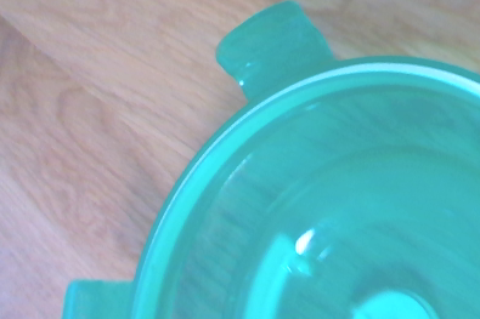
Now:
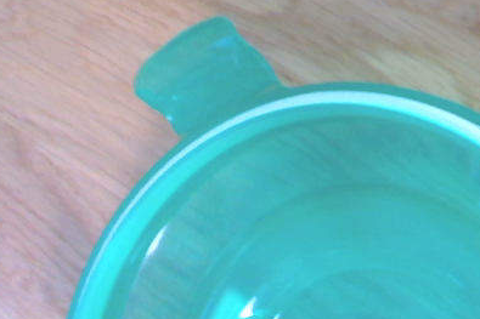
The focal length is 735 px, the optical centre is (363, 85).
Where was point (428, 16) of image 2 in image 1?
[459, 15]
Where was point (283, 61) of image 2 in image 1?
[335, 49]
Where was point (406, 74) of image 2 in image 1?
[438, 62]
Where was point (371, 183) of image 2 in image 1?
[404, 148]
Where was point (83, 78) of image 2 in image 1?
[162, 60]
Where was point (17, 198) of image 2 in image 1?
[98, 159]
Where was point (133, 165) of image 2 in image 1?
[201, 133]
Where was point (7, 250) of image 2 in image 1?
[86, 203]
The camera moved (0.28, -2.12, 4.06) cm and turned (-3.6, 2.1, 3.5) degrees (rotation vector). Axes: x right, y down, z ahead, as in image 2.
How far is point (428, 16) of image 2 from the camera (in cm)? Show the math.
In image 1: (459, 15)
Lens distortion: small
Corrected for the turn = (459, 15) rotated by (3.6, -2.1, -3.5) degrees = (427, -36)
Shift in y = -36 - 16 = -52 px
Pixels from centre = -36 - 85 = -121 px
Depth = (focal length * move down - pixels from centre * move ahead) / shift = (735 * (-2.12) - (-121) * 4.06) / (-52) = (-1558.2 - (-491.26)) / (-52) = -1066.94 / (-52) = 20.5 cm
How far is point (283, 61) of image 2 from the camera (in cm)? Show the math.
In image 1: (335, 49)
Lens distortion: small
Corrected for the turn = (335, 49) rotated by (3.6, -2.1, -3.5) degrees = (304, 5)
Shift in y = 5 - 61 = -56 px
Pixels from centre = 5 - 85 = -80 px
Depth = (focal length * move down - pixels from centre * move ahead) / shift = (735 * (-2.12) - (-80) * 4.06) / (-56) = (-1558.2 - (-324.8)) / (-56) = -1233.4 / (-56) = 22.0 cm
